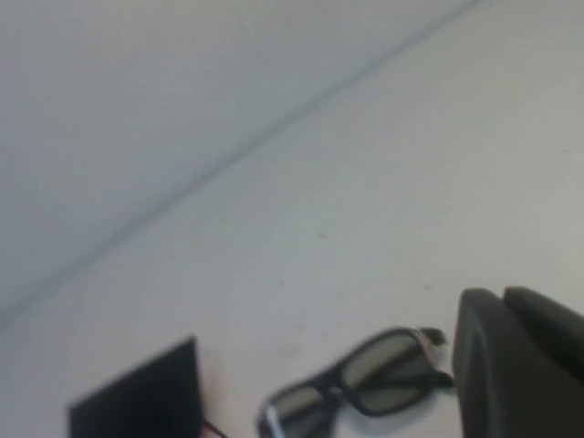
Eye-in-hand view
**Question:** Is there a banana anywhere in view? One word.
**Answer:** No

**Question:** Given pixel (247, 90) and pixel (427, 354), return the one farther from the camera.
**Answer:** pixel (247, 90)

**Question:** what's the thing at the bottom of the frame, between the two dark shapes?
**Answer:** dark-framed sunglasses

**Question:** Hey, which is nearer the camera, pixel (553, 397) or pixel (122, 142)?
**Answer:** pixel (553, 397)

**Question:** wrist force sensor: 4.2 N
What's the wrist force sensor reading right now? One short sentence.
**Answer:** The wrist force sensor reads 4.2 N.

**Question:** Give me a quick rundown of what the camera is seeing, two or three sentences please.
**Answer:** A pair of dark-framed sunglasses rests on a plain pale surface near the bottom of the view. Dark, blurry shapes that look like gripper parts come in at the lower left and lower right. The rest is mostly empty, with a soft diagonal edge and a greyer area at the upper left.

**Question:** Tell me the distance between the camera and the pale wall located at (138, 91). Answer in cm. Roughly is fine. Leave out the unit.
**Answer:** 67

